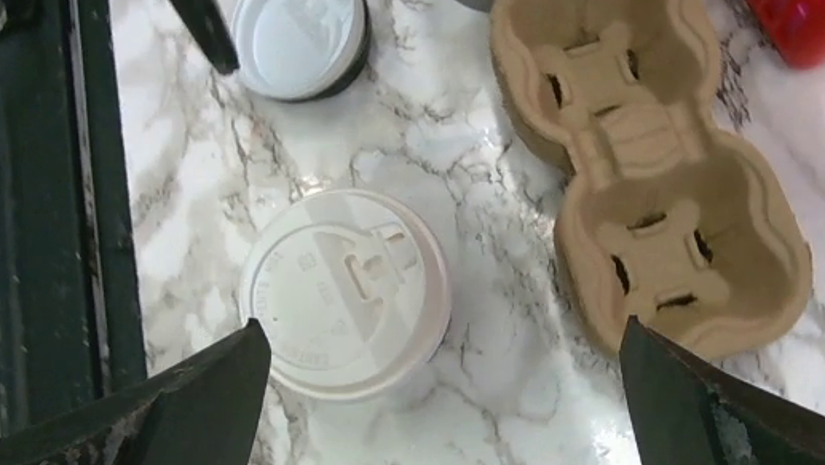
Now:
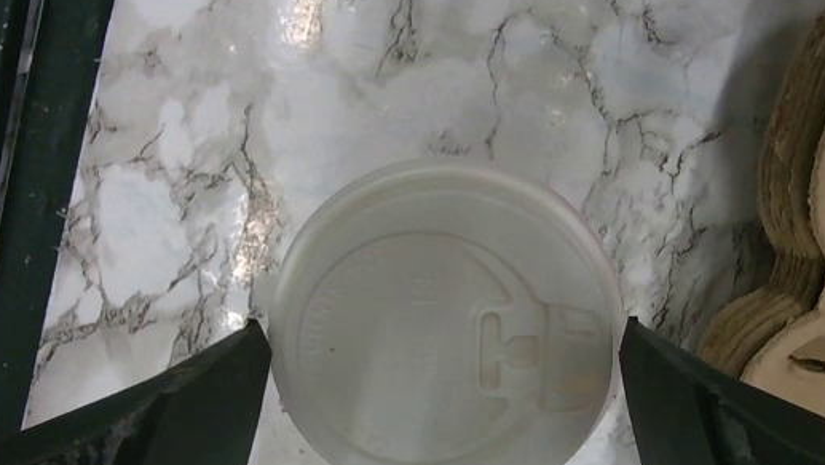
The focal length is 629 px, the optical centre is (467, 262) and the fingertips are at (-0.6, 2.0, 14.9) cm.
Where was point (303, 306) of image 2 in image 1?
[252, 301]
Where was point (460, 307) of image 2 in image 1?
[331, 261]
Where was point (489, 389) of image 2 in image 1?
[369, 298]
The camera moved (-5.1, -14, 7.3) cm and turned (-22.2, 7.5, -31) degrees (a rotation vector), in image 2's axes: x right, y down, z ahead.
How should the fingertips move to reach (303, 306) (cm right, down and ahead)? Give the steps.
Same point in image 1: (252, 301)
Lens distortion: small
Corrected for the turn = (252, 301) rotated by (22.2, -7.5, 31) degrees = (217, -107)
Parallax in y = -107 − 306 = -413 px
Pixels from centre = -107 − 262 = -369 px
Depth = (focal length × move down − pixels from centre × move ahead) ÷ parallax = (629 × (-14) − (-369) × 7.3) ÷ (-413) = (-8806 − (-2693.7)) ÷ (-413) = -6112.3 ÷ (-413) = 14.8 cm
Right of the camera = (x − centre x) × depth ÷ focal length = (303 − 467) × 14.8 ÷ 629 = -3.9 cm
Down from the camera = (y − centre y) × depth ÷ focal length = (306 − 262) × 14.8 ÷ 629 = 1.0 cm
Offset = (right, down, depth) − fingertips = (-3.9, 1.0, 14.8) − (-0.6, 2.0, 14.9) = (-3.3, -1.0, -0.1) cm
Is that point where the fingertips would close? maybe
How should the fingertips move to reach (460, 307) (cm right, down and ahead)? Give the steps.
Same point in image 1: (331, 261)
Lens distortion: small
Corrected for the turn = (331, 261) rotated by (22.2, -7.5, 31) degrees = (320, -97)
Parallax in y = -97 − 307 = -404 px
Pixels from centre = -97 − 262 = -359 px
Depth = (focal length × move down − pixels from centre × move ahead) ÷ parallax = (629 × (-14) − (-359) × 7.3) ÷ (-404) = (-8806 − (-2620.7)) ÷ (-404) = -6185.3 ÷ (-404) = 15.3 cm
Right of the camera = (x − centre x) × depth ÷ focal length = (460 − 467) × 15.3 ÷ 629 = -0.2 cm
Down from the camera = (y − centre y) × depth ÷ focal length = (307 − 262) × 15.3 ÷ 629 = 1.1 cm
Offset = (right, down, depth) − fingertips = (-0.2, 1.1, 15.3) − (-0.6, 2.0, 14.9) = (0.4, -0.9, 0.4) cm
Is that point where the fingertips would close? maybe
